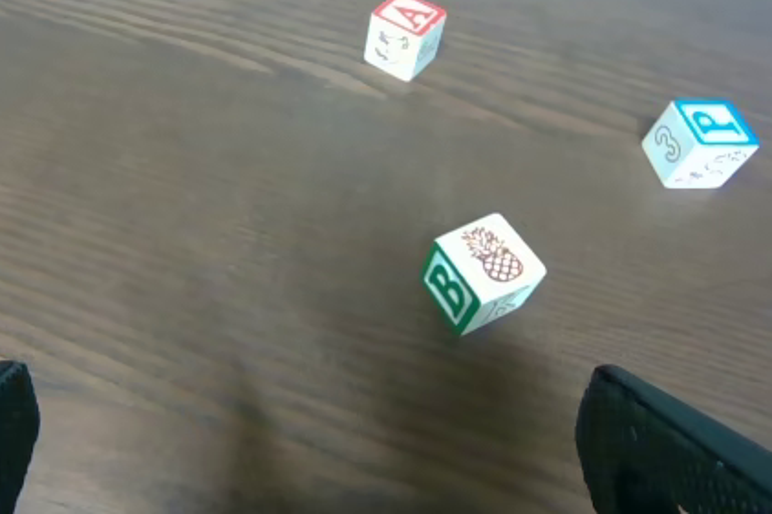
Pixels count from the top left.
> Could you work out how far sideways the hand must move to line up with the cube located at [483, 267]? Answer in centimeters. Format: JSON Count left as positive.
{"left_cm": -6.5}
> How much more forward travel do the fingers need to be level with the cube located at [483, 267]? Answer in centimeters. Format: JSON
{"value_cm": 10.7}
